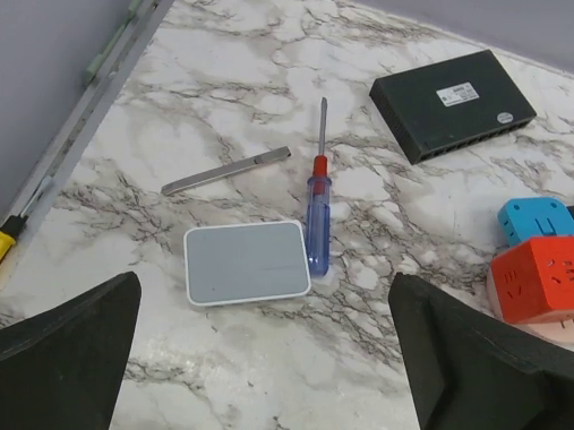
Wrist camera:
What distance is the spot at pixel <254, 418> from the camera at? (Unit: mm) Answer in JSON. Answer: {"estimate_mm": 344}
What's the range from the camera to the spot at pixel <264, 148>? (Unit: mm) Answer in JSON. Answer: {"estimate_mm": 453}
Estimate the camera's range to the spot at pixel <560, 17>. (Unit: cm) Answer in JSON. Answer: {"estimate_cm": 51.2}
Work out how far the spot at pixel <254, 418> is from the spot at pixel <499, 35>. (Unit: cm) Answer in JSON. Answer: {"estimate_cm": 52.6}
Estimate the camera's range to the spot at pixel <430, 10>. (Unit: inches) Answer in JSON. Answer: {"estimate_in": 21.7}
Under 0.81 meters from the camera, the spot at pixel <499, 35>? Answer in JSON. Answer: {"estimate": true}
